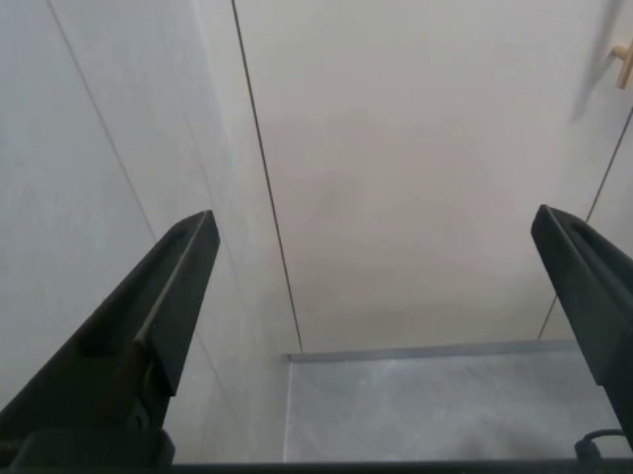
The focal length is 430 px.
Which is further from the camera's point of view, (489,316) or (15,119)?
(489,316)

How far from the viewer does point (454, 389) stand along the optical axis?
28.76 inches

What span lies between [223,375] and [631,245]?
558 millimetres

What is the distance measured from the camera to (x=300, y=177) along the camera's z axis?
484 mm

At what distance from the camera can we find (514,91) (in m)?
0.41

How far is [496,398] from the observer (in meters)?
0.71

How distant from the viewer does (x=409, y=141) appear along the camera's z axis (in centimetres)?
45.3

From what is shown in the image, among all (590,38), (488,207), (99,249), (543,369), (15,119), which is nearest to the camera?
(15,119)

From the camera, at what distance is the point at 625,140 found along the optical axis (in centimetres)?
45.1

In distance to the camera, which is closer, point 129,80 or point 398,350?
point 129,80

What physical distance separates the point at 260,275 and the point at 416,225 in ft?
0.69

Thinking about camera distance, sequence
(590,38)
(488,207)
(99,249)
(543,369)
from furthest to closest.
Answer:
(543,369) → (488,207) → (590,38) → (99,249)

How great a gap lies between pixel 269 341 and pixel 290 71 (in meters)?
0.37

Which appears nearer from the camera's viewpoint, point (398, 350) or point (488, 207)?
point (488, 207)

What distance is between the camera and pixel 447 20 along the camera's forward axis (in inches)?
14.53

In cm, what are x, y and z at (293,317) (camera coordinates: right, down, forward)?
(-3.2, 12.1, 65.1)

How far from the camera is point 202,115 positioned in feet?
1.19

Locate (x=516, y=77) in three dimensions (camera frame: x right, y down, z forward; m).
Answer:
(0.193, -0.154, 0.403)

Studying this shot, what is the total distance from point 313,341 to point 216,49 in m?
0.46

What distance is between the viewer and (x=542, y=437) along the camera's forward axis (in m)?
0.66

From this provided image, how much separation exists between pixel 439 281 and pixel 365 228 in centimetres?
15.0

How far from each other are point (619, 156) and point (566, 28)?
0.587ft

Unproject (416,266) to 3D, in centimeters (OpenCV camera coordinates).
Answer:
(13.7, 4.0, 57.8)
